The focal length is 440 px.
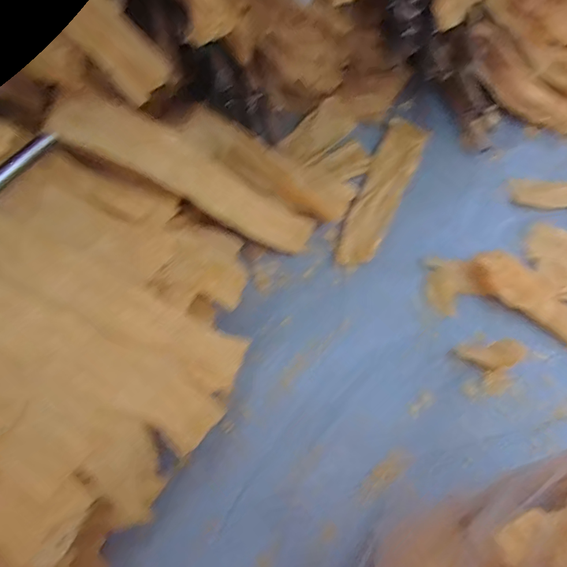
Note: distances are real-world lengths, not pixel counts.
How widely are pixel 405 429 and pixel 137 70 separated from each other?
1.821 feet

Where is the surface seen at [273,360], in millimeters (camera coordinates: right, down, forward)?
(-15, 112, 642)

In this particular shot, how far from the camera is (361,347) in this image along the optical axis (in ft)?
2.159

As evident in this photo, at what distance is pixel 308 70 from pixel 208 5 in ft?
1.125

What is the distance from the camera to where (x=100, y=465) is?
0.409 meters

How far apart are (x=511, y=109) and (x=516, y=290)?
390 mm

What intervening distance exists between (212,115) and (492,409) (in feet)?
1.971

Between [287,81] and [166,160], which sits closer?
[166,160]

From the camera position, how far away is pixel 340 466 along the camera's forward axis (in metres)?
0.583

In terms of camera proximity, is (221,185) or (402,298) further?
(402,298)

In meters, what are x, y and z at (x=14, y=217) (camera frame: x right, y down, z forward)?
(-0.282, -0.069, 0.464)

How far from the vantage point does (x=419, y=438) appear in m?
0.595

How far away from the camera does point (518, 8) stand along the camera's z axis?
28.37 inches

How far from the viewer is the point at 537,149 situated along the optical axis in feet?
2.786

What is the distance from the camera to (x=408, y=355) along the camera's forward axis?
0.652 metres

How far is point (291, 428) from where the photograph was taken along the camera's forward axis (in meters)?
0.605

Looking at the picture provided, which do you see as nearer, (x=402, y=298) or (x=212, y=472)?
(x=212, y=472)

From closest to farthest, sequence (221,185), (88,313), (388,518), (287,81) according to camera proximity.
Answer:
(88,313) < (388,518) < (221,185) < (287,81)

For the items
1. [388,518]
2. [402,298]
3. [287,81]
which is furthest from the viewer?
[287,81]

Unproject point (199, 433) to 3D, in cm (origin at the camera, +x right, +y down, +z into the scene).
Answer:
(-9.0, 16.1, 47.5)

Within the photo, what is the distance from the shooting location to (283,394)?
2.040 feet

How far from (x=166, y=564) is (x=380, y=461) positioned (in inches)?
11.30

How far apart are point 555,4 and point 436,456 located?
731 millimetres
